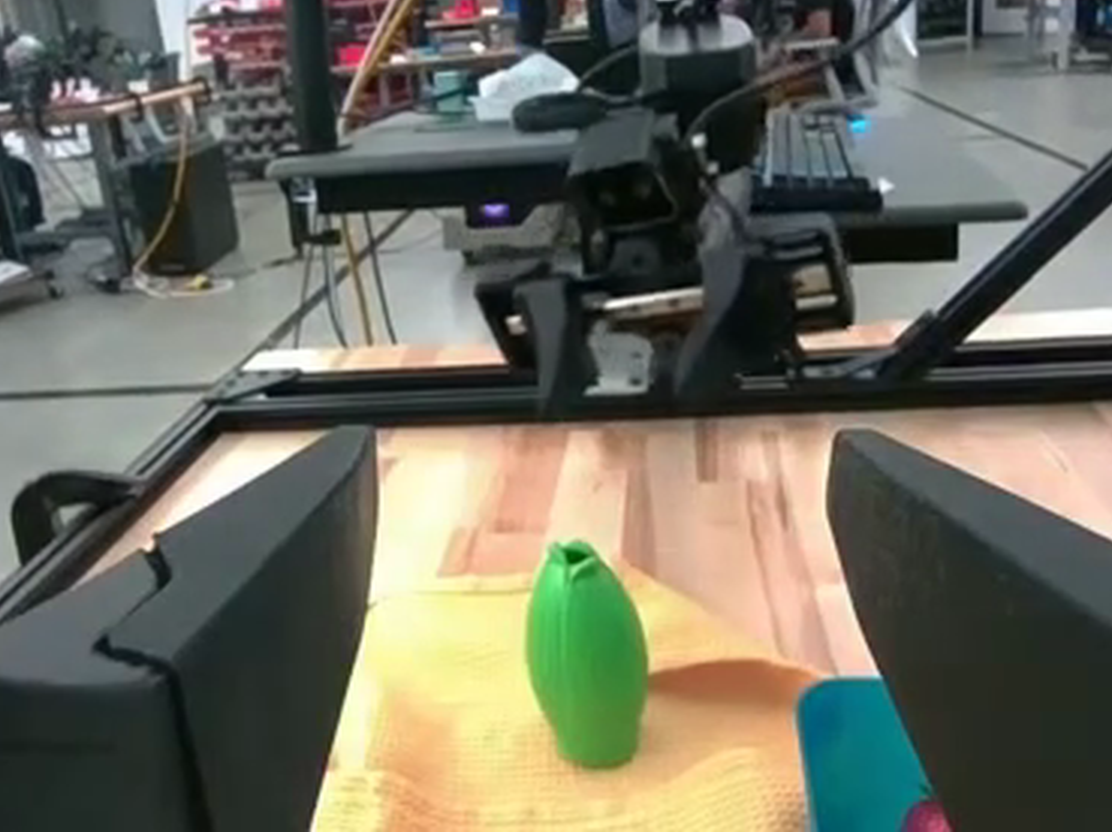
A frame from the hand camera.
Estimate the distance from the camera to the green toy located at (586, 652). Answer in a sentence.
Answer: The camera is 15.0 inches from the green toy located at (586, 652).
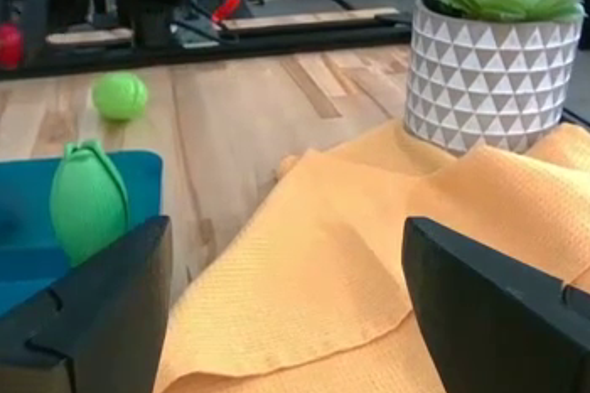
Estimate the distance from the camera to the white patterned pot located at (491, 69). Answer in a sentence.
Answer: The camera is 16.4 inches from the white patterned pot located at (491, 69).
